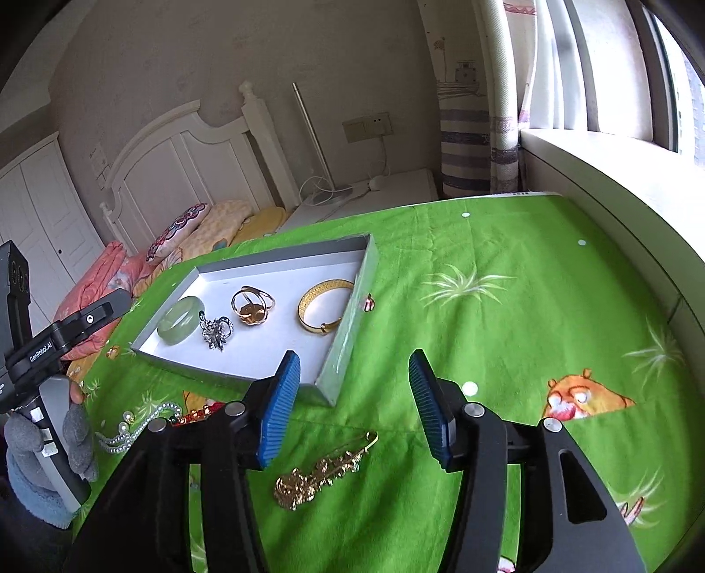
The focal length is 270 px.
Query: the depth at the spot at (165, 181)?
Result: 42.6 inches
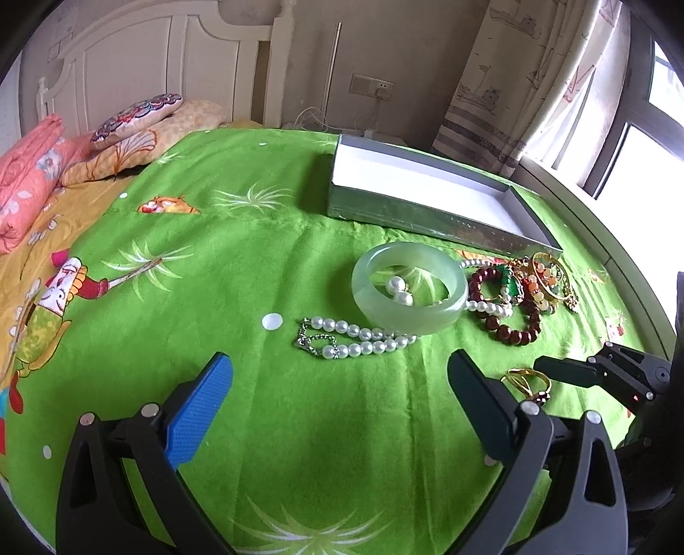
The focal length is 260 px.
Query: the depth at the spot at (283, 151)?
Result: 12.7 inches
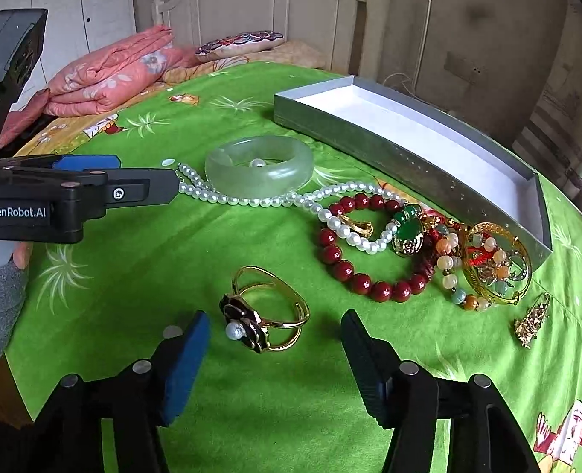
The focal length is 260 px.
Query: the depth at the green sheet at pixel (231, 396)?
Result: 3.9 inches
